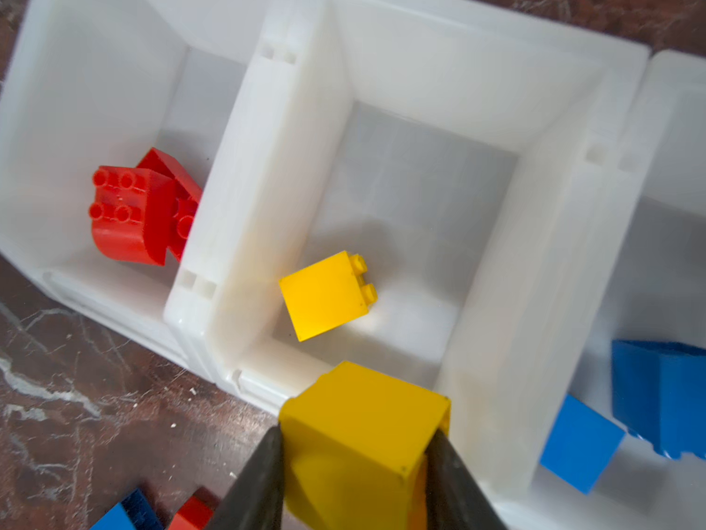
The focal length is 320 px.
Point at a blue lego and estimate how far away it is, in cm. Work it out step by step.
Position in the image: (584, 437)
Edge pixels: (558, 475), (597, 413)
Size in pixels = √((597 - 558)² + (475 - 413)²) = 73 px
Actual size ≈ 3.1 cm
Depth = focal length · actual size / size in pixels = 320 · 3.1 / 73 = 13.6 cm
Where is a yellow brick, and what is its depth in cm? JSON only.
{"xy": [360, 425], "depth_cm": 8.4}
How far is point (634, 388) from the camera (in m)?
0.151
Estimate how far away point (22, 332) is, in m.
0.231
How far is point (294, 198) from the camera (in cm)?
15.3
